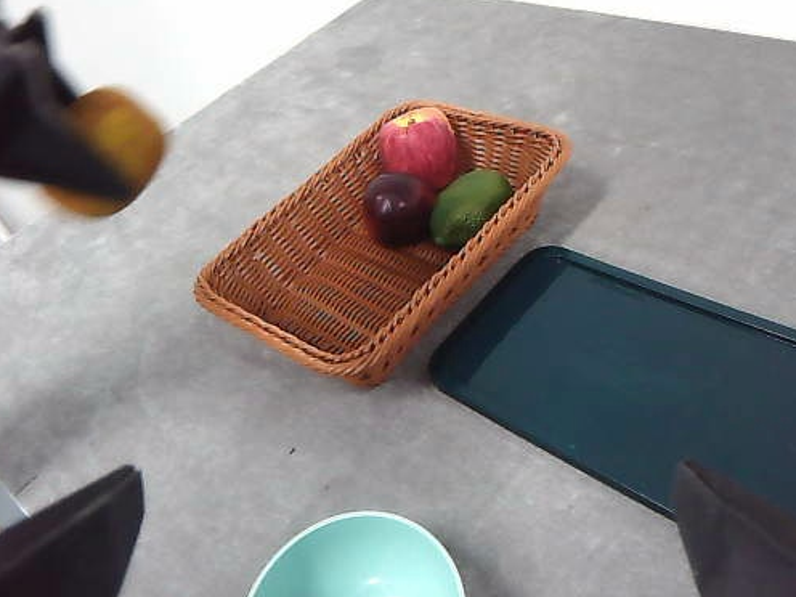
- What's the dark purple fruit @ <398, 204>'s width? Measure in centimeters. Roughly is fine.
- 5 centimeters
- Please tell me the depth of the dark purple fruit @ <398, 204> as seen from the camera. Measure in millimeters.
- 580 millimeters
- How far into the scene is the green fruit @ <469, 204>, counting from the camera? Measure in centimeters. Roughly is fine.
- 56 centimeters
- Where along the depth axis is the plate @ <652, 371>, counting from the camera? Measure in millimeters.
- 489 millimeters
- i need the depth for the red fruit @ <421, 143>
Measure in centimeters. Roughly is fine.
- 61 centimeters
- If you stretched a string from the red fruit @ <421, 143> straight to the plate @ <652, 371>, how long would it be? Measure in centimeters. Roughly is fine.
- 27 centimeters
